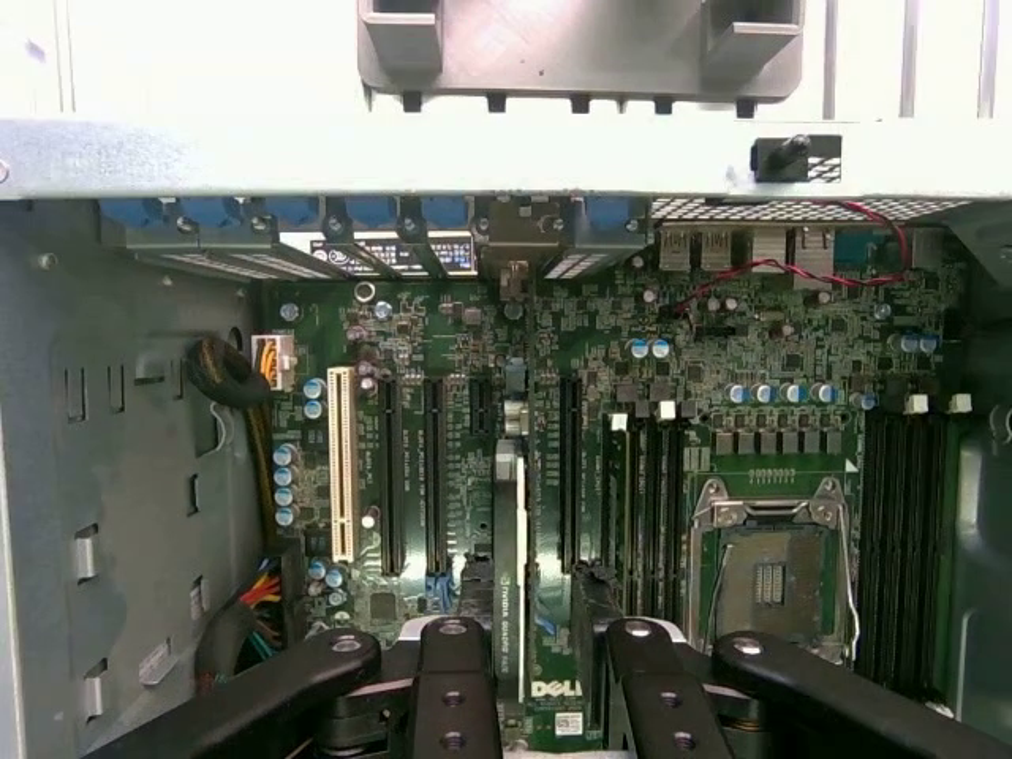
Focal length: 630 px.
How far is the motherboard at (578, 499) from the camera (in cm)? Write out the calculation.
Actual size: about 27.5 cm
Edges: (275, 516), (867, 484)
Apparent size = sqrt((867 - 275)^2 + (516 - 484)^2) = 593 px
Distance = focal length * actual size / apparent size = 630 * 27.5 / 593 = 29.2 cm
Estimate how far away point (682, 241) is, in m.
0.265
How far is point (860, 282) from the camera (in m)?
0.276
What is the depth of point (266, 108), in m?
0.290
